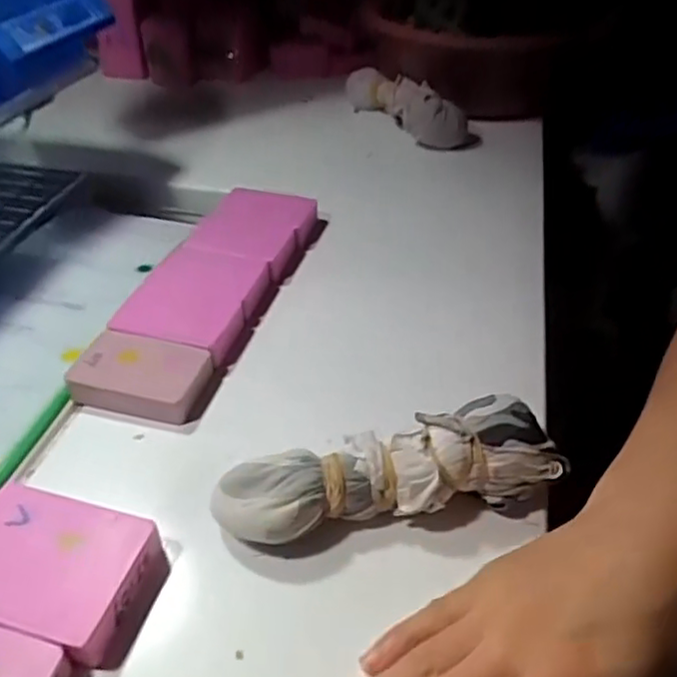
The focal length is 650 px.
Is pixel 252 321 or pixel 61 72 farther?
pixel 61 72

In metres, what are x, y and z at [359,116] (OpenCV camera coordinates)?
(0.022, -0.224, 0.651)

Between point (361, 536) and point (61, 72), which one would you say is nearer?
point (361, 536)

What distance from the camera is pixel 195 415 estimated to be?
354 millimetres

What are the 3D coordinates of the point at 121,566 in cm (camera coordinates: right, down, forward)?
(-9.1, 9.6, 27.1)

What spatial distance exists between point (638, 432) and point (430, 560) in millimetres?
111

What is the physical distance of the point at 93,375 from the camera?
35.9 centimetres

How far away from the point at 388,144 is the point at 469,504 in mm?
391

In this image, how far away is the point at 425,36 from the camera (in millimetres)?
549

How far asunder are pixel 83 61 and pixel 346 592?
0.443 meters

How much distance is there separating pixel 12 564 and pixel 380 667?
157 mm

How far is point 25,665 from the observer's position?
24.0 cm

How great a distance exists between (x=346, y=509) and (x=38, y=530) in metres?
0.135

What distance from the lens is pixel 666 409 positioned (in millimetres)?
295

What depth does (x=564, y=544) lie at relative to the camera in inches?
10.11

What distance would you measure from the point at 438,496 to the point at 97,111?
2.137ft

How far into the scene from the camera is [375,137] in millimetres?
616

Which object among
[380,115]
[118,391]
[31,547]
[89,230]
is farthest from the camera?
[380,115]

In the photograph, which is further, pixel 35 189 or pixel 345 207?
pixel 345 207

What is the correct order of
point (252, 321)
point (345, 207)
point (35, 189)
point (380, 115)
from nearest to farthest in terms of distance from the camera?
point (252, 321) < point (35, 189) < point (380, 115) < point (345, 207)

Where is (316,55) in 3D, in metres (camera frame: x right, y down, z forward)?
(-0.024, -0.303, 0.691)

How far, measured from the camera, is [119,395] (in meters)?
0.353

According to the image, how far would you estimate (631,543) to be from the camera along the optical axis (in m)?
0.242
